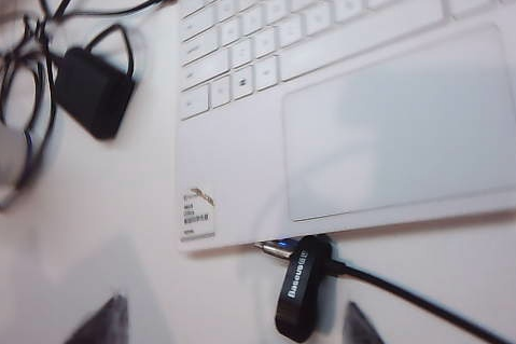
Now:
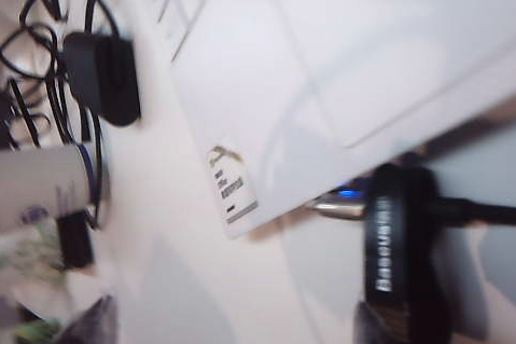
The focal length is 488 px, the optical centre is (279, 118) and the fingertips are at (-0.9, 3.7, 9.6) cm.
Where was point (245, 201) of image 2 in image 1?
[204, 230]
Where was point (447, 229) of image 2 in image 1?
[328, 276]
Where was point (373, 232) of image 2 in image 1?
[294, 267]
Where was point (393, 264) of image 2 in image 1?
[300, 285]
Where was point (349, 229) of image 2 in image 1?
[279, 262]
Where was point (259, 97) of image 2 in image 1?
[246, 173]
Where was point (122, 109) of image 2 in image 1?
[106, 127]
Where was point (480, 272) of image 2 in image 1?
[338, 302]
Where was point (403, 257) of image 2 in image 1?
[306, 283]
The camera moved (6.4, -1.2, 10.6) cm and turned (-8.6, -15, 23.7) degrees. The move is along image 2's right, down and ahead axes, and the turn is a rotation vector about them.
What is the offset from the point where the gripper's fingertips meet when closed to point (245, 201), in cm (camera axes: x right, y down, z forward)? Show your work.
Same point in image 1: (204, 230)
Lens distortion: small
With the camera's turn undone = (204, 230) rotated by (8.6, 15, -23.7) degrees = (365, 151)
Disparity in x = 365 - 245 = 120 px
Pixels from centre = 365 - 279 = 86 px
Depth = (focal length × move right - pixels from centre × move ahead) / disparity = (488 × 6.4 - 86 × 10.6) / 120 = (3123.2 - 911.6) / 120 = 2211.6 / 120 = 18.4 cm
Right of the camera = (x - centre x) × depth / focal length = (245 - 279) × 18.4 / 488 = -1.3 cm
Down from the camera = (y - centre y) × depth / focal length = (201 - 118) × 18.4 / 488 = 3.1 cm
From the fingertips = (right, down, depth) - fingertips = (-1.3, 3.1, 18.4) - (-0.9, 3.7, 9.6) = (-0.4, -0.6, 8.8) cm
Between the fingers? no
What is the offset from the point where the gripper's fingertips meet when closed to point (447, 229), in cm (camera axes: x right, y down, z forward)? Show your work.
Same point in image 1: (328, 276)
Lens distortion: small
With the camera's turn undone = (328, 276) rotated by (8.6, 15, -23.7) degrees = (505, 148)
Disparity in y = 148 - 229 = -81 px
Pixels from centre = 148 - 118 = 30 px
Depth = (focal length × move down - pixels from centre × move ahead) / disparity = (488 × (-1.2) - 30 × 10.6) / (-81) = (-585.6 - 318) / (-81) = -903.6 / (-81) = 11.2 cm
Right of the camera = (x - centre x) × depth / focal length = (447 - 279) × 11.2 / 488 = 3.9 cm
Down from the camera = (y - centre y) × depth / focal length = (229 - 118) × 11.2 / 488 = 2.5 cm
From the fingertips = (right, down, depth) - fingertips = (3.9, 2.5, 11.2) - (-0.9, 3.7, 9.6) = (4.8, -1.2, 1.6) cm
Between the fingers? no
